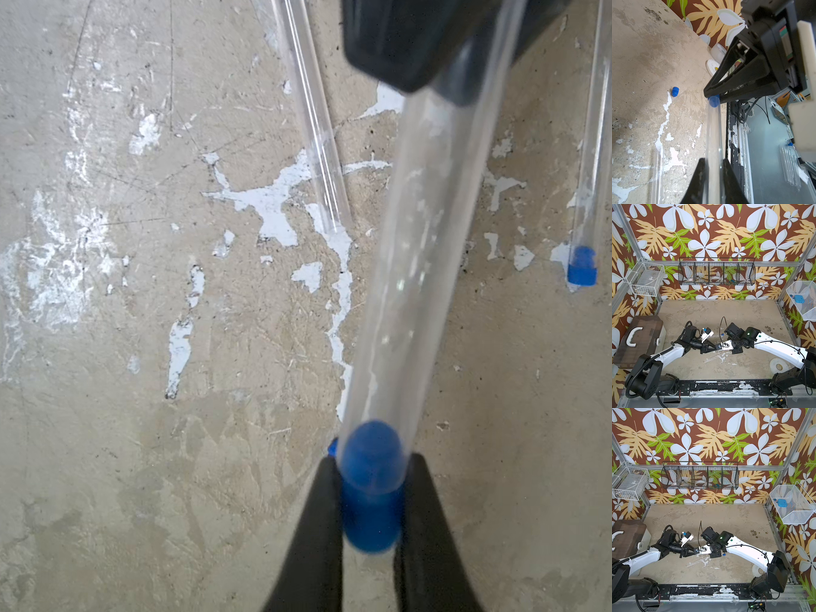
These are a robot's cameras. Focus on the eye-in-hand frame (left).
Query: How deep is the blue plug at pixel [582, 266] relative to the fingertips, in the gripper's pointing direction? In metres, please.
Result: 0.151 m.
Query: Tell me the sideways offset of the blue plug at pixel [582, 266] relative to the end effector. In metres, please.
Result: 0.129 m right.
